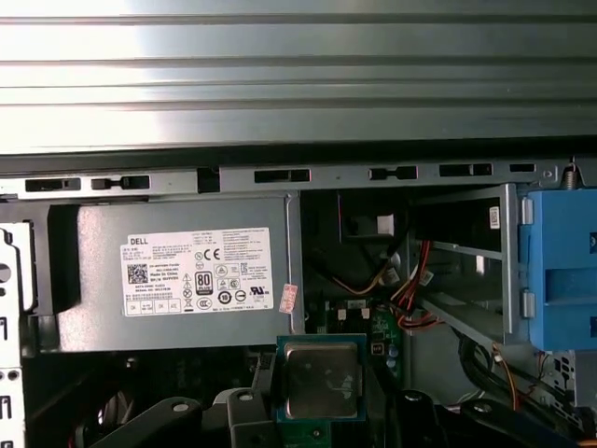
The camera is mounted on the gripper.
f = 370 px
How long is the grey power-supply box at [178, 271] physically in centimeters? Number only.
11.4
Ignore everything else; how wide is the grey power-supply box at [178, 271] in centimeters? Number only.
7.6
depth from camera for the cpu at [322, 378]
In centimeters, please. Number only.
15.0
